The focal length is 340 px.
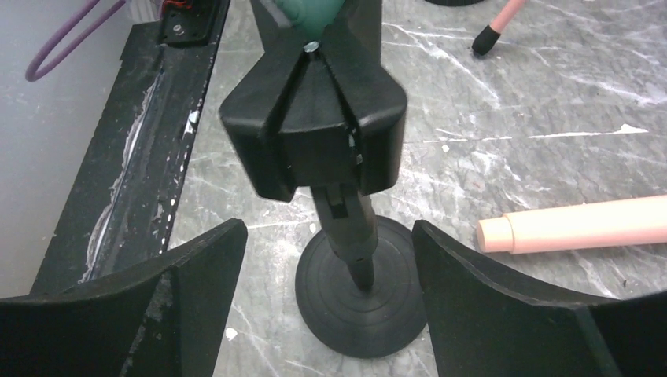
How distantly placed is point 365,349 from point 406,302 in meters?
0.045

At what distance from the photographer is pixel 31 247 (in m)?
0.323

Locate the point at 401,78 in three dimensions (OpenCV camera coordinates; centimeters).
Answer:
(6.6, -11.6, 36.2)

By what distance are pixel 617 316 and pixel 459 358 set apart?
0.200 feet

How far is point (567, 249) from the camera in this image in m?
0.250

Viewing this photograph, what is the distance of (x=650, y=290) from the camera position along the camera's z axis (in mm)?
246

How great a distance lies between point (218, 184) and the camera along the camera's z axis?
0.332 meters

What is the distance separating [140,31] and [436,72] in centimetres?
38.4

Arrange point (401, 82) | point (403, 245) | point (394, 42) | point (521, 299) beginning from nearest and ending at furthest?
point (521, 299), point (403, 245), point (401, 82), point (394, 42)

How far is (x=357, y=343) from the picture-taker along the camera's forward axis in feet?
0.813

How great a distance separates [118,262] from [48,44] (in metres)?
0.362

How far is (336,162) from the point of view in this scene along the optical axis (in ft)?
0.254

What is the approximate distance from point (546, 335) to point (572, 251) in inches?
10.13

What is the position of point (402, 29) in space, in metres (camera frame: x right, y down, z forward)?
(0.072, -0.182, 0.393)

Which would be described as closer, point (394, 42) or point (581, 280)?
point (581, 280)

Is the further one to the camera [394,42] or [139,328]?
[394,42]

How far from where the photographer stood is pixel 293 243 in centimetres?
29.6

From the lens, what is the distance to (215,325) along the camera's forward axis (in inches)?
4.66

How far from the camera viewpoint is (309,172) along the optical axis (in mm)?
80

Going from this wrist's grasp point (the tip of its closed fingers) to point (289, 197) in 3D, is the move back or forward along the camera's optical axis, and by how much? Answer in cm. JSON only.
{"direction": "back", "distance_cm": 6.6}

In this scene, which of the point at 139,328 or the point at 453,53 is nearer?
the point at 139,328

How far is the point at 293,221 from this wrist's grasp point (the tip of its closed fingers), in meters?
0.159

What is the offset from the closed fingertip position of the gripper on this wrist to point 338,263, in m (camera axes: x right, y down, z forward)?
(0.005, 0.043, 0.126)

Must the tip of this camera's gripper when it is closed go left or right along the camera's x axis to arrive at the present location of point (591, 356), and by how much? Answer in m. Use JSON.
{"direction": "right", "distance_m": 0.043}

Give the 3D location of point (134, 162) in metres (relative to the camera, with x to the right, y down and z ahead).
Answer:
(-0.214, -0.026, 0.353)

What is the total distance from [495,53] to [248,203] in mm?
300

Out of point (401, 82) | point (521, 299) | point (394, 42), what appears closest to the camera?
point (521, 299)
